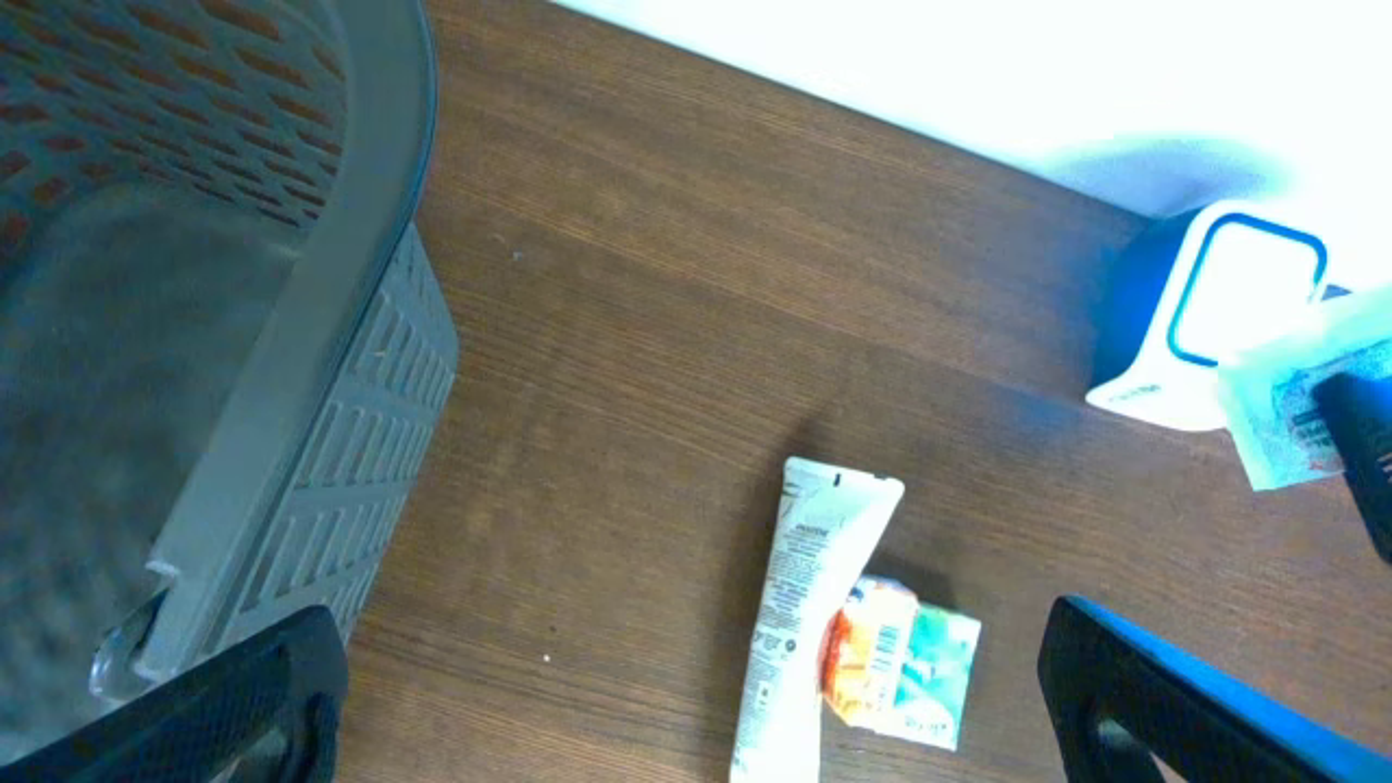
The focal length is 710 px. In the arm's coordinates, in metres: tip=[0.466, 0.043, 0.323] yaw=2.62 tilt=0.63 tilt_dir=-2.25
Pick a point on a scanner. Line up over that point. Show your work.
Scanner: at (1240, 294)
Where the gripper would land: (632, 538)
Gap right in the picture: about 0.342 m
Gap up in the picture: about 0.141 m
Picture right, in the arm's axes = (cos(yaw), sin(yaw)) = (cos(2.62), sin(2.62)) = (-0.867, 0.498)
Picture up, in the arm's axes = (-sin(yaw), cos(yaw)) = (-0.498, -0.867)
Move = gap right * picture right + gap up * picture up = 0.342 * (-0.867, 0.498) + 0.141 * (-0.498, -0.867) = (-0.367, 0.048) m
Goal = tip + move = (0.466, 0.043) + (-0.367, 0.048) = (0.099, 0.091) m
Length of the move = sqrt((-0.367)^2 + 0.048^2) = 0.370 m
Lined up to begin with (within 0.02 m)? 0.370 >= 0.02, so no
